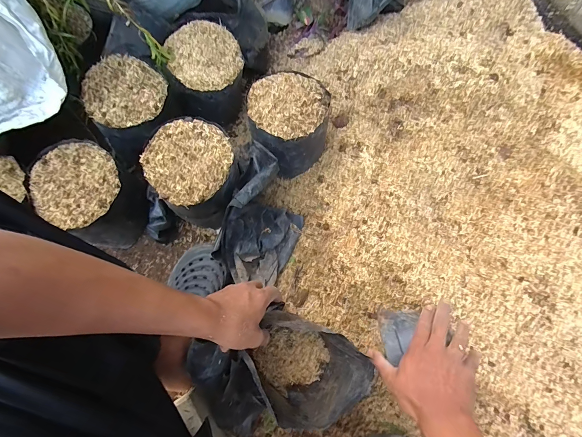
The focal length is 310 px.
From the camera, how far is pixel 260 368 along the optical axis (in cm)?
53.9

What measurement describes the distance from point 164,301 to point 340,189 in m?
0.458

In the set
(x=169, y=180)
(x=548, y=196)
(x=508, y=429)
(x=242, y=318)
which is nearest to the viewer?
(x=242, y=318)

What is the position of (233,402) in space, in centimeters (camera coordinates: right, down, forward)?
(-10.8, 34.2, 56.4)

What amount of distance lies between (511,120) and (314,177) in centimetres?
47.0

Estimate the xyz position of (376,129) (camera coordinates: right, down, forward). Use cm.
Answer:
(19.4, -20.3, 72.9)

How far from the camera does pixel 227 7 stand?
2.395ft

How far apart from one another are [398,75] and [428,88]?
0.075 m

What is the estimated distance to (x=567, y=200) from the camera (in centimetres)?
66.1

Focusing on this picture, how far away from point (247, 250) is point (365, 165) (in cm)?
31.0

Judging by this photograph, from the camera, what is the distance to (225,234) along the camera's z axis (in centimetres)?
56.5

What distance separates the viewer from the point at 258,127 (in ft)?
1.936

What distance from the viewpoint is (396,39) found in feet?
2.507

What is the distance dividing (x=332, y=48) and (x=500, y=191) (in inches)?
20.30

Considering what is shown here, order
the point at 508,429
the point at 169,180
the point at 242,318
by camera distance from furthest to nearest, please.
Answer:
1. the point at 508,429
2. the point at 169,180
3. the point at 242,318

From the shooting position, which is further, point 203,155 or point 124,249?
point 124,249

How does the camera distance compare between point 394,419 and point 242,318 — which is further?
point 394,419

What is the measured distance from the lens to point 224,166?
0.539 meters

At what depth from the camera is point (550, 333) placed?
0.609m

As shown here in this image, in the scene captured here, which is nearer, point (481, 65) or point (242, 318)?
point (242, 318)

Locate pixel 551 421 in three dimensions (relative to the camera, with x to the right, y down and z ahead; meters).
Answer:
(0.507, 0.397, 0.618)

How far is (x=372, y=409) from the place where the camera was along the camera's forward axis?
57.9cm

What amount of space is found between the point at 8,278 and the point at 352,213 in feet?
1.747
